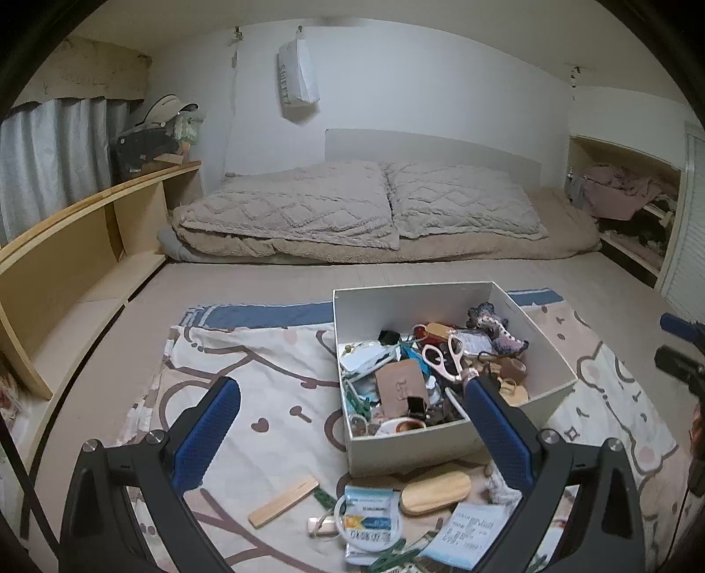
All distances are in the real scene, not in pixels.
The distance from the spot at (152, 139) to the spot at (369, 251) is 92.1 cm.
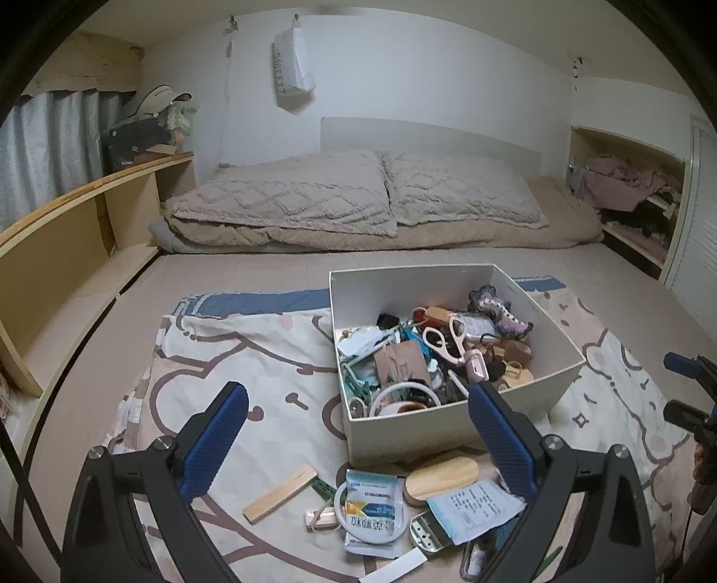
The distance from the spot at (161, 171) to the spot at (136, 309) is 79.5 cm.
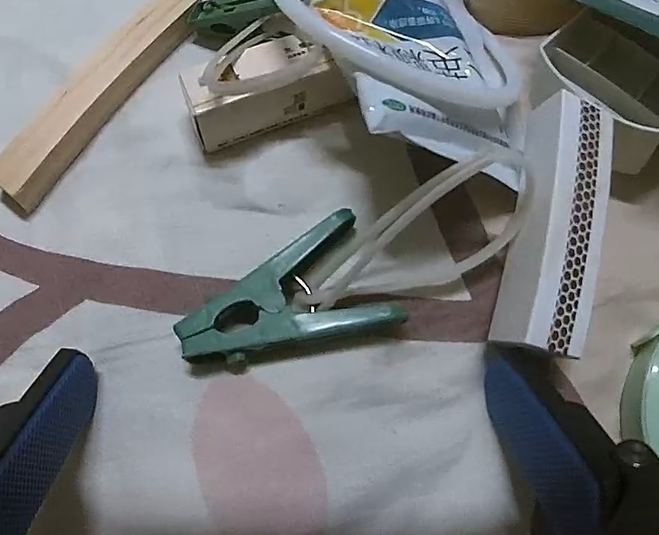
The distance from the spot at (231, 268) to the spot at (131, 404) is 4.2 cm.
